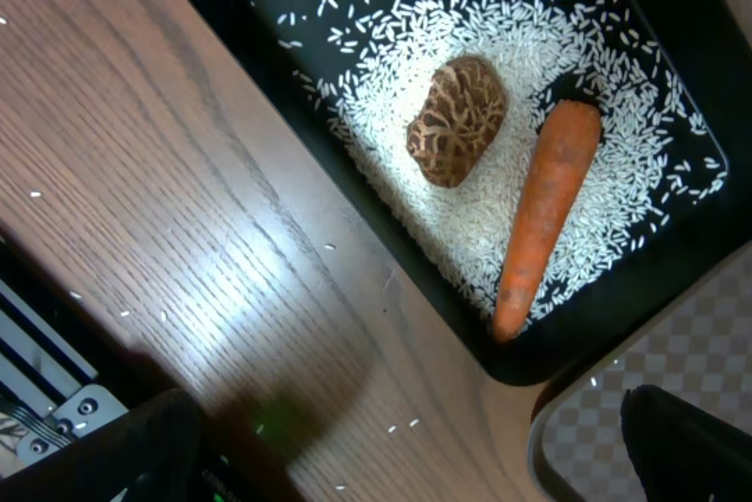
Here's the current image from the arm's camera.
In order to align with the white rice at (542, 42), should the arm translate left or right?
My answer: right.

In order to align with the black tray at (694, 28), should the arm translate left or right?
My answer: right.

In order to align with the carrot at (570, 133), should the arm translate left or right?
My answer: right.

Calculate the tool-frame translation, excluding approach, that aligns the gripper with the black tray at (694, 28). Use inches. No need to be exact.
It's 5 in right and 3 in up.

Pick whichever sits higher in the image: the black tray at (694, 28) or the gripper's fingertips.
The black tray at (694, 28) is higher in the image.

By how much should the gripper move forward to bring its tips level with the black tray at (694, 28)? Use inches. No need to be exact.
7 in more.

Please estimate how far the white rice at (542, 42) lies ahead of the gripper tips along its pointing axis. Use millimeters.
The white rice at (542, 42): 191 mm.

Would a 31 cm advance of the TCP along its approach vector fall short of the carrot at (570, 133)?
Nope.

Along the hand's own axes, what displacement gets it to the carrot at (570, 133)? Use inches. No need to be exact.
Go 3 in right, 1 in up and 6 in forward.

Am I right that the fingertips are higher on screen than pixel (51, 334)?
Nope.

